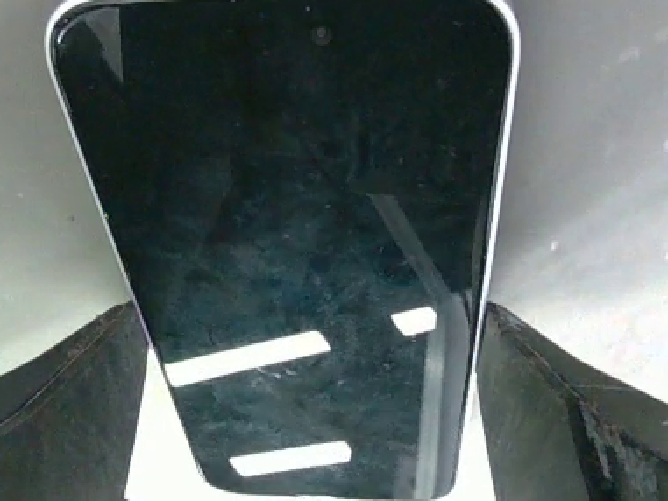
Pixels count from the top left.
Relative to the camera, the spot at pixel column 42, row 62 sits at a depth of 111 mm.
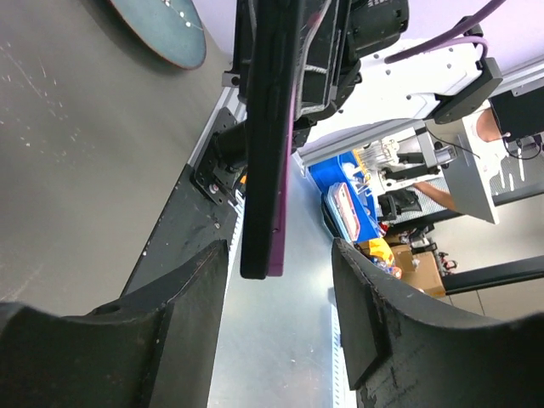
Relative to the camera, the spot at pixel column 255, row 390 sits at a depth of 414 mm.
